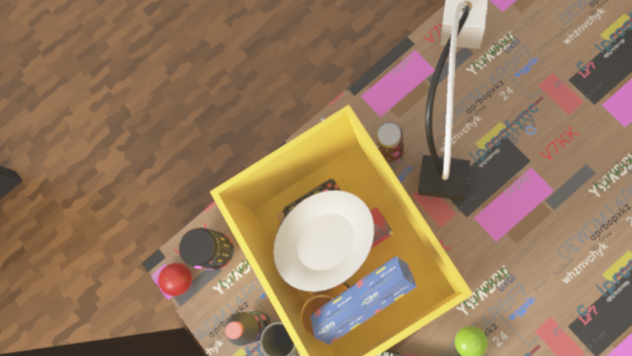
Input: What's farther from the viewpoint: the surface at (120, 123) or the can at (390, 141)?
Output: surface at (120, 123)
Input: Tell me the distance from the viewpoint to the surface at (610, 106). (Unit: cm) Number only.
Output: 115.8
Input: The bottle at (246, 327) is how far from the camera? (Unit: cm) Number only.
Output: 107.7
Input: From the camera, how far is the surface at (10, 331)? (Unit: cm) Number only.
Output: 217.4
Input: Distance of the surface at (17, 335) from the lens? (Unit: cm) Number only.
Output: 216.5
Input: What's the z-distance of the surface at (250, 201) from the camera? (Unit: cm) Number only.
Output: 119.0
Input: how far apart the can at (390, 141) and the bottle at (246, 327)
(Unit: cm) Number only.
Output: 45.0
